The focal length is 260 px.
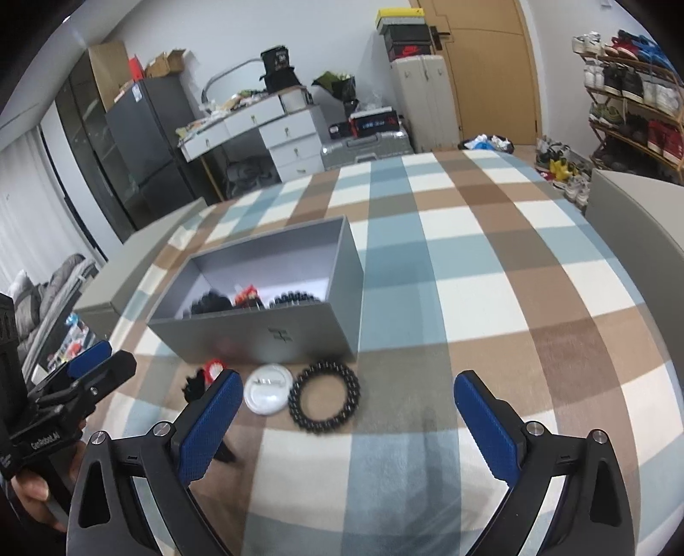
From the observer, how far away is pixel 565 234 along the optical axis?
0.692 ft

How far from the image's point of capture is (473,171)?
363mm

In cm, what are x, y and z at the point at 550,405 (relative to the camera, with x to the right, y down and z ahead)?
(12.4, 6.7, 11.8)

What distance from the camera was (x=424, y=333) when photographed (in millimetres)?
186

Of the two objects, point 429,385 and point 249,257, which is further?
point 249,257

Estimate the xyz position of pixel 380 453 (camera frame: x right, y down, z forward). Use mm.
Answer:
(17, 91, 134)

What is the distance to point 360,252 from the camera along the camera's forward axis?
275 millimetres

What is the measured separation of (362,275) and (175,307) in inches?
7.47

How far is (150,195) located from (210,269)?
2.111 meters

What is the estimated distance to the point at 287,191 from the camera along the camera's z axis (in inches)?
19.60

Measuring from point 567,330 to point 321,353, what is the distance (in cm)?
18.5

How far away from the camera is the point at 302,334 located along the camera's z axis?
0.540 ft

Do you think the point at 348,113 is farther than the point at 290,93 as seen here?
Yes

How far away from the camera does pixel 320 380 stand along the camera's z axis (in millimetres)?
181

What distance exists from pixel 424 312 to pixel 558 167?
60.44 inches

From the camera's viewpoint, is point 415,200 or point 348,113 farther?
point 348,113

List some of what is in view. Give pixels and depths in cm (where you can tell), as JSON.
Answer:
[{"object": "black beaded bracelet", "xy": [324, 396]}, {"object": "round white pin badge", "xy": [269, 388], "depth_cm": 18.3}]

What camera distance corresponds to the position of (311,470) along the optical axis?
13.5 centimetres
